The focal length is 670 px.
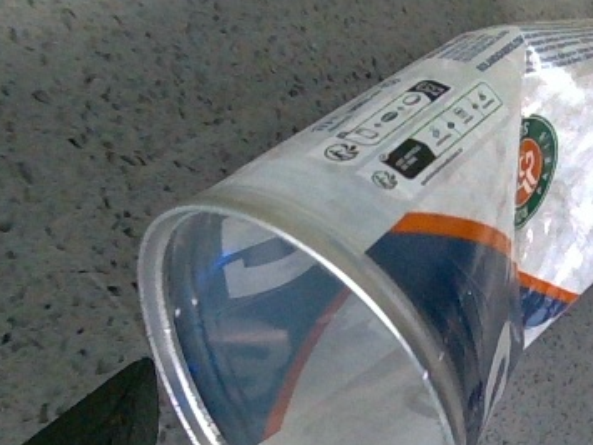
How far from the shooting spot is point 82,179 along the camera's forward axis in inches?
5.62

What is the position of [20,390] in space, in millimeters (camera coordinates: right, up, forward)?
(-52, -32, 130)

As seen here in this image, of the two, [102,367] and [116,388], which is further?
[102,367]

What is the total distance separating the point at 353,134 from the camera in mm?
123

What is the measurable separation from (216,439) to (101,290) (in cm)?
4.0

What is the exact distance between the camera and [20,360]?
0.131 metres

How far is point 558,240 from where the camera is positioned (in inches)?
6.57

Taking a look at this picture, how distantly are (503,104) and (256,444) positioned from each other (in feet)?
0.304

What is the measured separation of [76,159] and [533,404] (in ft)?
0.634

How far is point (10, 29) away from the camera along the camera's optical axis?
13.8 cm

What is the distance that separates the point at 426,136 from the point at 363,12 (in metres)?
0.098

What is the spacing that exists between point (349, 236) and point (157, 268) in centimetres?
4.5

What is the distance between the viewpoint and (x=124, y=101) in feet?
0.496

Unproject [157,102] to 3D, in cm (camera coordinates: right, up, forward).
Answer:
(-3.1, 2.7, 15.7)

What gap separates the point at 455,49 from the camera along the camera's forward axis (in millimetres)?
159

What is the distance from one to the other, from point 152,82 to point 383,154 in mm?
65

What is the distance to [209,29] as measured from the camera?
0.169m

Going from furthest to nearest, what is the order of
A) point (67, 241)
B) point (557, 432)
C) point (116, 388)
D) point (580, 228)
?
point (557, 432) > point (580, 228) > point (67, 241) > point (116, 388)

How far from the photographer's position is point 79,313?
0.139 metres

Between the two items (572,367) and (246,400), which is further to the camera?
(572,367)

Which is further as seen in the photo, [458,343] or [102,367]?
[102,367]

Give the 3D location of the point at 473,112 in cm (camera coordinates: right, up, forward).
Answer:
(3.7, 2.3, 13.7)

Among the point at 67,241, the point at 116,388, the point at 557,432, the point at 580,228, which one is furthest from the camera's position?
the point at 557,432
